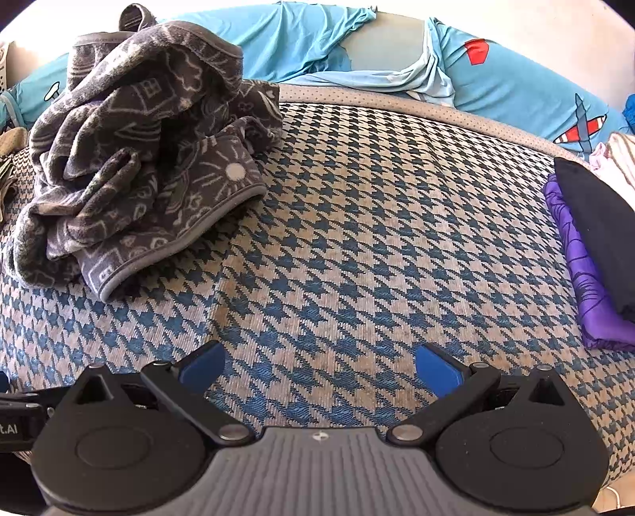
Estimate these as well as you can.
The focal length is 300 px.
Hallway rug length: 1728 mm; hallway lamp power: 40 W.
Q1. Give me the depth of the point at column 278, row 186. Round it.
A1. 11 inches

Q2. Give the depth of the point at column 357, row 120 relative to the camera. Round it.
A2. 14 inches

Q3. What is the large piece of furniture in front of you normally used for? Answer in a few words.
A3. Sleeping or resting on

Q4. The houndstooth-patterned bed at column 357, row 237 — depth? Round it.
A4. 10 inches

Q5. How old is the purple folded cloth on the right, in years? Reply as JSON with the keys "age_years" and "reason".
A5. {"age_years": null, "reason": "A photo can't show how old the cloth is."}

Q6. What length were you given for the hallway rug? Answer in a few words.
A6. 1728 mm

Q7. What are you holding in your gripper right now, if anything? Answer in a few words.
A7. Nothing, it's empty

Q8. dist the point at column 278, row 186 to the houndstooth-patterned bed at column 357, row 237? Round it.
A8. 4 inches

